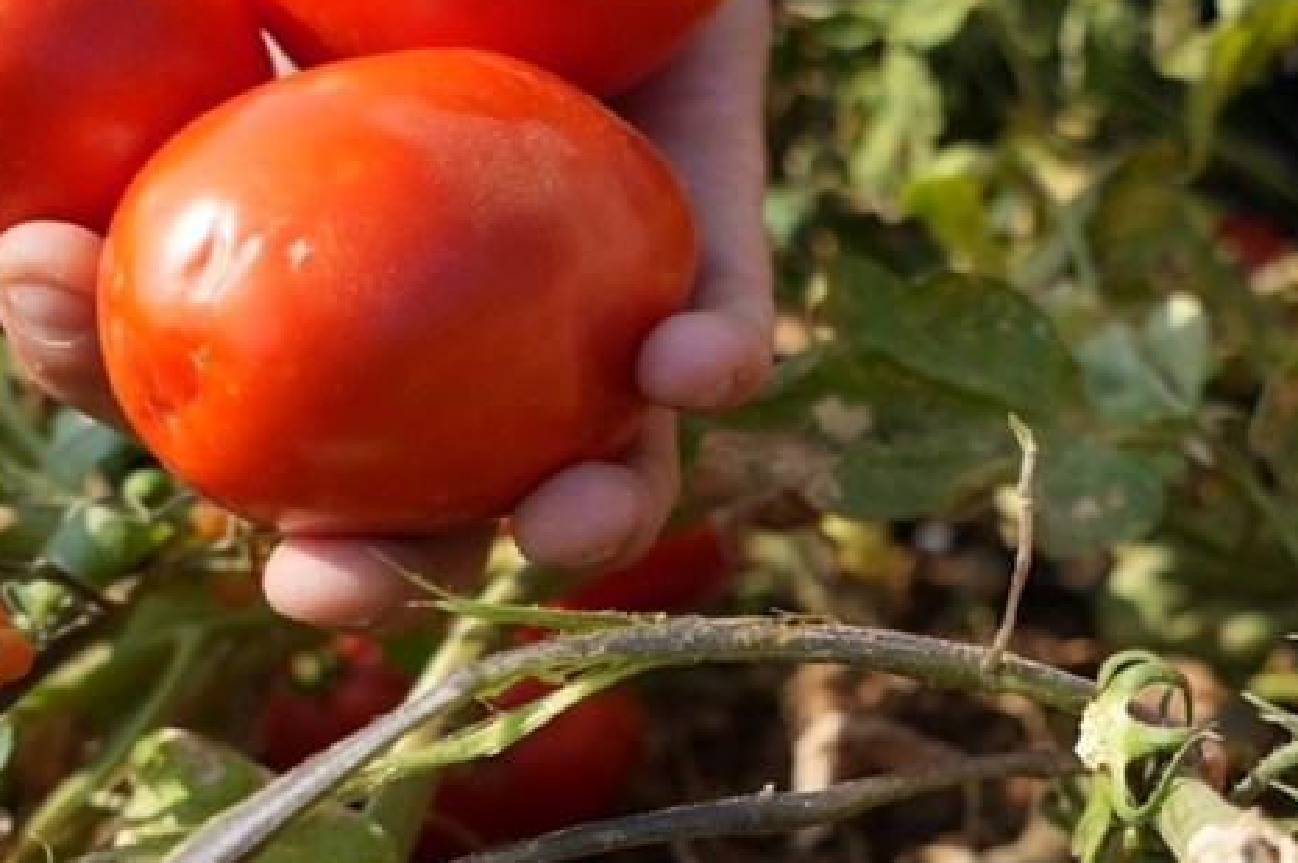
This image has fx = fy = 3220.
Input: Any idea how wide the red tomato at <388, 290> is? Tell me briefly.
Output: I'd put it at 2.6 inches.
